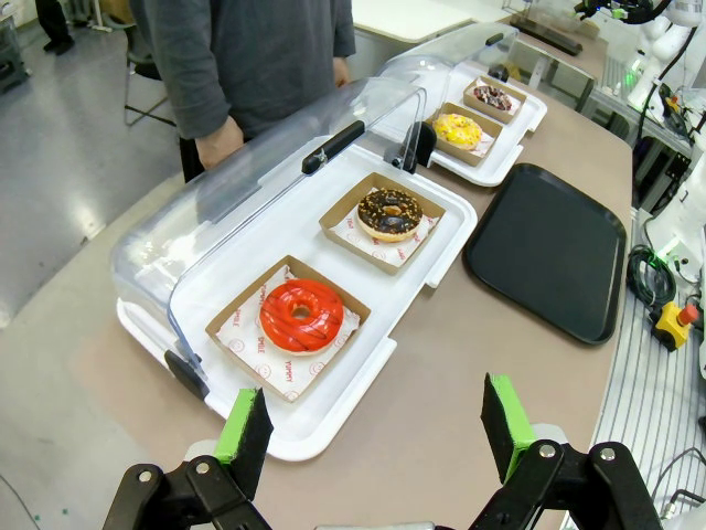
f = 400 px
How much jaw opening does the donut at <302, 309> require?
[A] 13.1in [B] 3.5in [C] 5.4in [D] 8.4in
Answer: [B]
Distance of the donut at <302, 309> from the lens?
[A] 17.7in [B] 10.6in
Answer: [A]
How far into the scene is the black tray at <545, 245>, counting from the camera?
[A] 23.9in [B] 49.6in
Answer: [A]
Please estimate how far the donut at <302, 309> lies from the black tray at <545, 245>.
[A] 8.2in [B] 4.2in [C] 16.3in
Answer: [C]
